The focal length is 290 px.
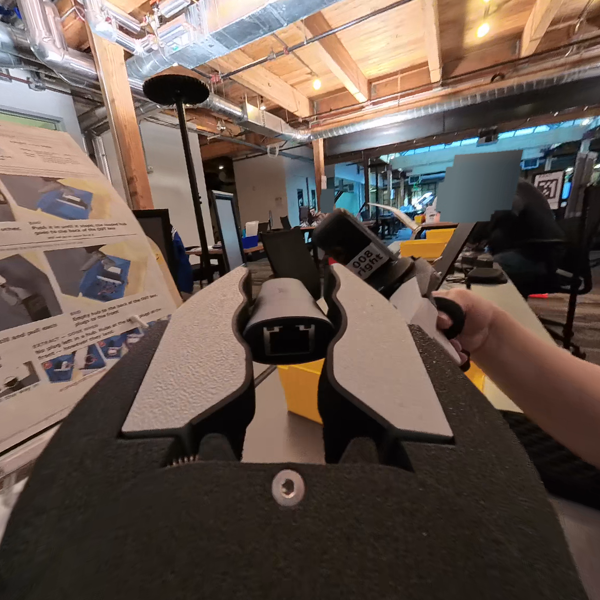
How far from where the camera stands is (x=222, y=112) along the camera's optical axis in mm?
4235

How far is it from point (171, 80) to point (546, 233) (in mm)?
2444

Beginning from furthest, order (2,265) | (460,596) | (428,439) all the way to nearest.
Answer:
1. (2,265)
2. (428,439)
3. (460,596)

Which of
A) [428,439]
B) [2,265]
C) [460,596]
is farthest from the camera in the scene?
[2,265]

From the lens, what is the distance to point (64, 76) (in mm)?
2381

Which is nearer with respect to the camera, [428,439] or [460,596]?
[460,596]

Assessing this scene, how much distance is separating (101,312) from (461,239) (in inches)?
33.00

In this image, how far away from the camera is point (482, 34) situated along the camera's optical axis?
3873 millimetres

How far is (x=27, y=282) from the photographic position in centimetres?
31.1

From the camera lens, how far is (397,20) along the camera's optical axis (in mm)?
3689

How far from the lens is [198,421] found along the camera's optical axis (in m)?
0.064

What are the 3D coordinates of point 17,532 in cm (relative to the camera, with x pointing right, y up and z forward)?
(-4.6, -3.8, 4.7)

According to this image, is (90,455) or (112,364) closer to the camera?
(90,455)

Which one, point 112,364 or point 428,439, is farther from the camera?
point 112,364

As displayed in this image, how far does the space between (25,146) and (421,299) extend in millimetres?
558

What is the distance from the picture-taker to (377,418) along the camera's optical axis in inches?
2.60

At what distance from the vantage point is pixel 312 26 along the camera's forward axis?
321.4 cm

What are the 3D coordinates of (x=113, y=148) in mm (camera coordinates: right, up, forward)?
(-2816, 2289, 4135)

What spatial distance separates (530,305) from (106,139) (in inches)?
227.35

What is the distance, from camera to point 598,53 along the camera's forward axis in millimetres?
4073

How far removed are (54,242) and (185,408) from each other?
1.336ft

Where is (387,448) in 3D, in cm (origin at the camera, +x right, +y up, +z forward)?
(1.9, -3.3, 6.5)
